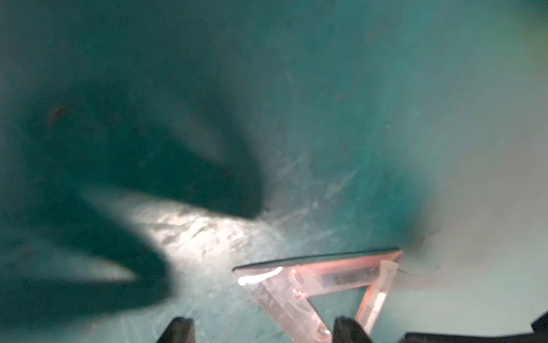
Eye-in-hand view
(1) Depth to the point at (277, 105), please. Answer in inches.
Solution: 3.6in
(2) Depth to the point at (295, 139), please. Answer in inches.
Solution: 3.9in
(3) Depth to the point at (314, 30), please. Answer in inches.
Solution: 3.5in
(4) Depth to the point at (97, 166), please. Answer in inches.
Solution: 3.0in
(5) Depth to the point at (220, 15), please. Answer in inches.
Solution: 3.0in
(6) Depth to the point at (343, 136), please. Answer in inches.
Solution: 4.3in
